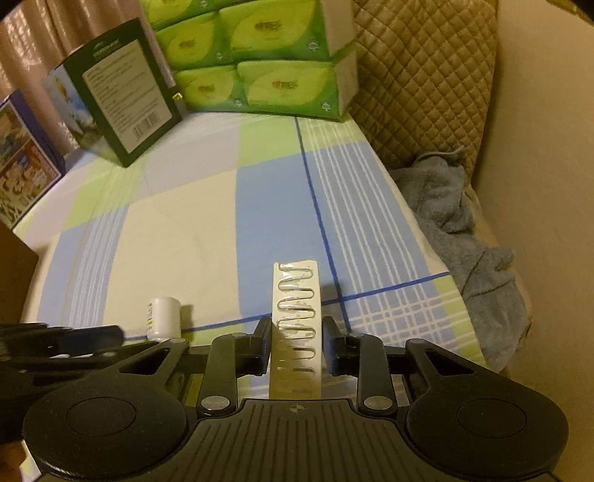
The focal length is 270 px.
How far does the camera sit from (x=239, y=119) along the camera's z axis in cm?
35.7

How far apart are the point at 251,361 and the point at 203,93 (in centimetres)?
40.3

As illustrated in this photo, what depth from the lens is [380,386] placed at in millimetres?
65

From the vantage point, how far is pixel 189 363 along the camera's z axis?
83 mm

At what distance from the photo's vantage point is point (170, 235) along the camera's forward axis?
26.1cm

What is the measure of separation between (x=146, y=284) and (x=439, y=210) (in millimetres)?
540

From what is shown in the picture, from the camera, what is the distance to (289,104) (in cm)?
31.9

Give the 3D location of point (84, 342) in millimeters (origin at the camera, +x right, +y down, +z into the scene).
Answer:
(-147, 59, 146)

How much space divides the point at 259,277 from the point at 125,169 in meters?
0.30

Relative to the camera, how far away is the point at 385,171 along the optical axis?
0.26 metres

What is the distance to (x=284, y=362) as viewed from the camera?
0.12m

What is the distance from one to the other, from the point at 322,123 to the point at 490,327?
47.1 cm

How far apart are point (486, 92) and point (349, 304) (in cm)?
59.7

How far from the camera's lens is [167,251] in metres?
0.25

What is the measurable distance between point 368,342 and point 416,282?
5.00 inches

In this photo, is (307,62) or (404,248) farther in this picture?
(307,62)

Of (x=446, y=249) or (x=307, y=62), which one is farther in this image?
(x=446, y=249)

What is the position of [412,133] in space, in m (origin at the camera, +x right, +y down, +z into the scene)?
(0.250, -0.265, 0.521)

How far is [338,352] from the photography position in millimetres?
99

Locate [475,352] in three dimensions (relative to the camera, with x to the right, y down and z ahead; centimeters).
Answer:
(12.9, 6.9, 16.3)

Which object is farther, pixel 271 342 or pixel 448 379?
pixel 271 342

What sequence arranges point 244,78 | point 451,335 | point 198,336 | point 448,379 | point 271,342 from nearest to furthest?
point 448,379 < point 271,342 < point 451,335 < point 198,336 < point 244,78

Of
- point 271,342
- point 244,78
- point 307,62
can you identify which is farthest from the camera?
point 244,78
